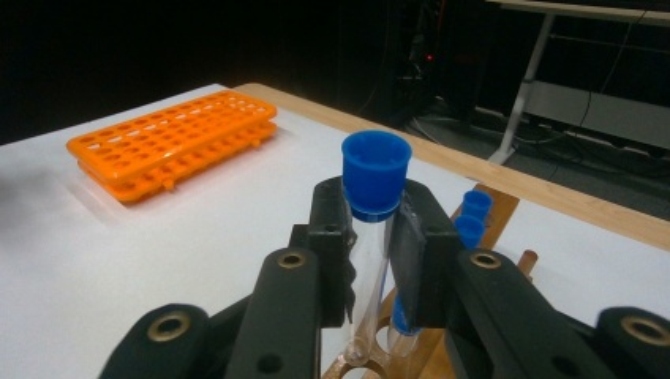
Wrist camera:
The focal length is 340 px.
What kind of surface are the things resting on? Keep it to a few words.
A white tabletop with a wooden edge.
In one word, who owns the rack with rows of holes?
Unknown
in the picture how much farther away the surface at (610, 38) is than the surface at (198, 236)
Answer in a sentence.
The surface at (610, 38) is farther from the camera than the surface at (198, 236) by 106 centimeters.
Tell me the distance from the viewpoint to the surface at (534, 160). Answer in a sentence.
The estimated depth of the surface at (534, 160) from the camera is 168 centimeters.
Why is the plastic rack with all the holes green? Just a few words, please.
It's orange, not green.
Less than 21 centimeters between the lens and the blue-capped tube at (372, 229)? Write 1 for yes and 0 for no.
1
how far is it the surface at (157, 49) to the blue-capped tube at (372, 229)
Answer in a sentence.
Going straight from the surface at (157, 49) to the blue-capped tube at (372, 229) covers 134 centimeters.
